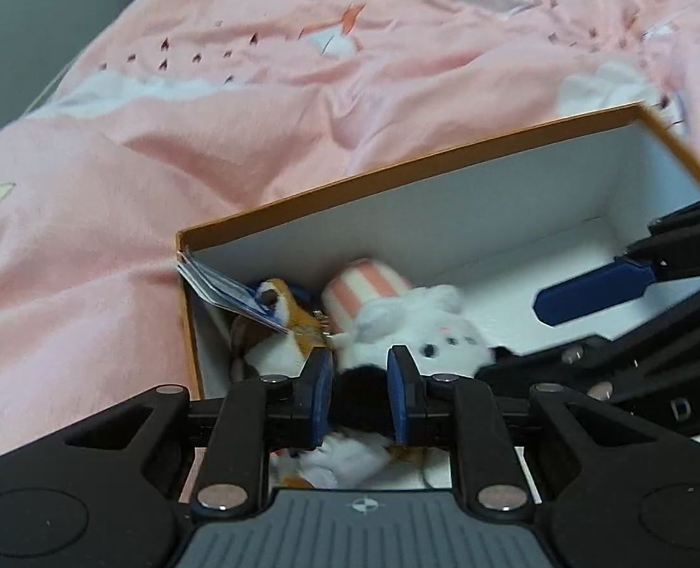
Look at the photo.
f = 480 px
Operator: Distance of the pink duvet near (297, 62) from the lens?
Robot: 469 millimetres
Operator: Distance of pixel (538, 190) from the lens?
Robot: 292 millimetres
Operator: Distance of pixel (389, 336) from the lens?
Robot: 242 millimetres
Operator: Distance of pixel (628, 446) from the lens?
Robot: 67 millimetres
